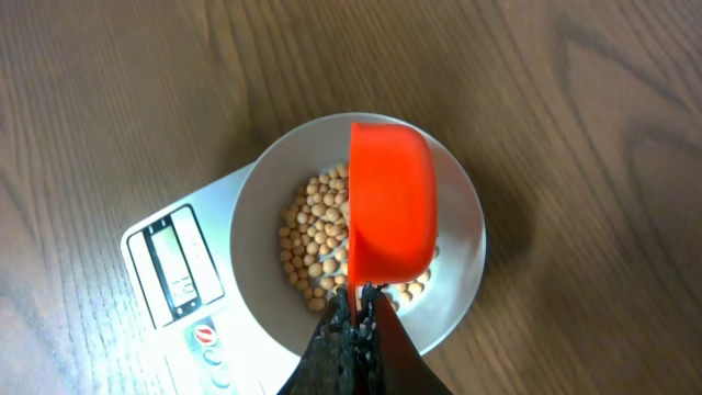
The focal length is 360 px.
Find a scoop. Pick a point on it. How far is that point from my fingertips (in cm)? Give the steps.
Where the fingertips would meet: at (346, 326), depth ≈ 9.5 cm
Scoop: at (391, 165), depth ≈ 12.0 cm
Forward = object depth - fingertip depth = 12.0 - 9.5 = 2.5 cm
Right of the fingertips ≈ 1.5 cm
Down from the fingertips ≈ -4.5 cm
Distance = √(forward² + right² + down²) = √(2.5² + 1.5² + (-4.5)²) = 5.4 cm
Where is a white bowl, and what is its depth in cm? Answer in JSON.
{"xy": [310, 148], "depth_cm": 19.1}
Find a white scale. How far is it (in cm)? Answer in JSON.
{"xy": [225, 360], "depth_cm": 22.0}
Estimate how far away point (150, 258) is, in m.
0.240
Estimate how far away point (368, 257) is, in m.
0.114
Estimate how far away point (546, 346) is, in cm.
22.4
